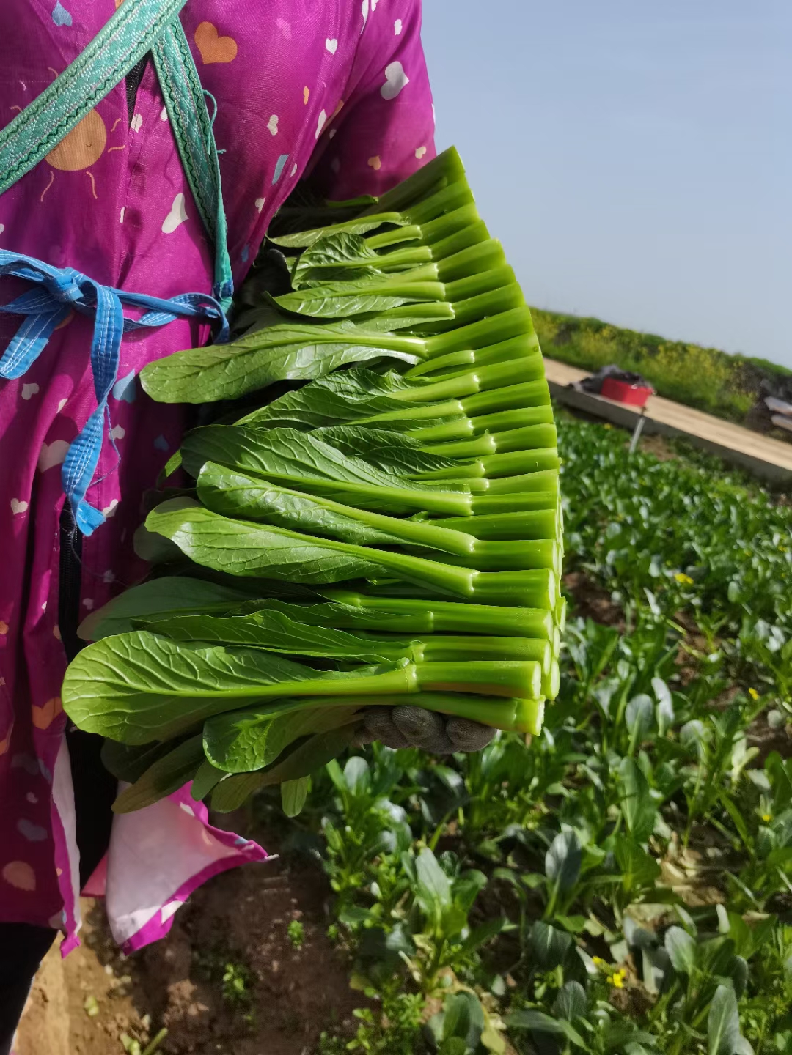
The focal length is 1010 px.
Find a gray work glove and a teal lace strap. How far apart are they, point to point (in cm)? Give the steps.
Gray work glove: pixel (422, 730), depth ≈ 61.1 cm
Teal lace strap: pixel (194, 143), depth ≈ 62.0 cm
Difference in the image plane ≈ 38.5 cm
Depth difference = 62.0 - 61.1 = 0.9 cm
Total distance = √(difference in the image plane² + depth difference²) = √(38.5² + 0.9²) = 38.5 cm
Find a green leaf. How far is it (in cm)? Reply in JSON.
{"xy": [192, 683], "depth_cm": 60.4}
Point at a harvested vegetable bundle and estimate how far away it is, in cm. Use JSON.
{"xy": [343, 515], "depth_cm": 68.4}
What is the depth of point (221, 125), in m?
0.63
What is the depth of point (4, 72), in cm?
56.4
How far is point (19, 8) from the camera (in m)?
0.55
